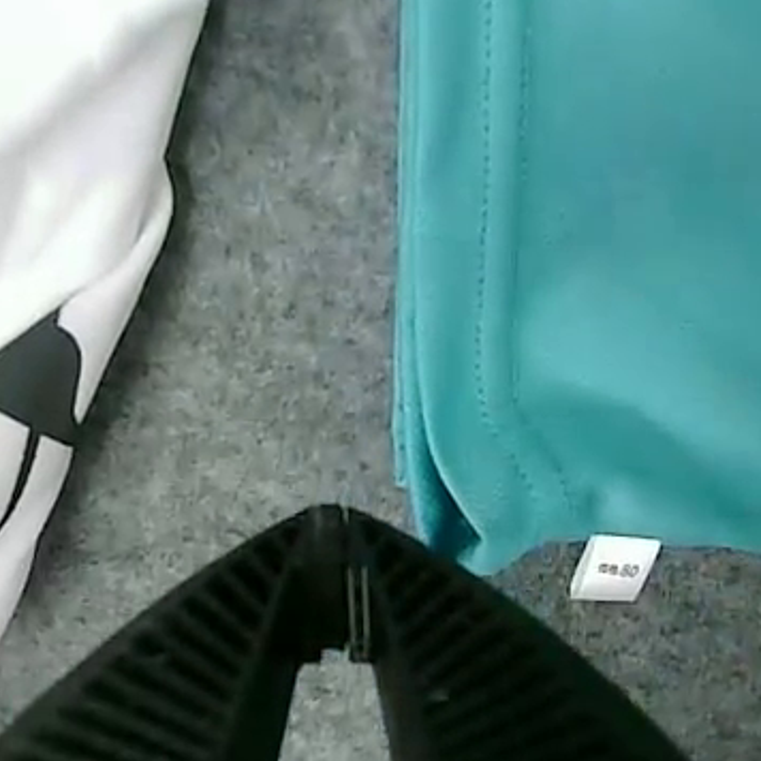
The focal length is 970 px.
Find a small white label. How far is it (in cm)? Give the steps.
Pixel: (616, 569)
Edges: (575, 567), (651, 572)
Span in pixels = √((651 − 575)² + (572 − 567)²) = 76 px
True span ≈ 1.6 cm
Depth = focal length × true span / span in pixels = 970 × 1.6 / 76 = 20.4 cm
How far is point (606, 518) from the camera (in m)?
0.18
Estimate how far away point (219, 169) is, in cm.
17.4
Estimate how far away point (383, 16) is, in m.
0.16
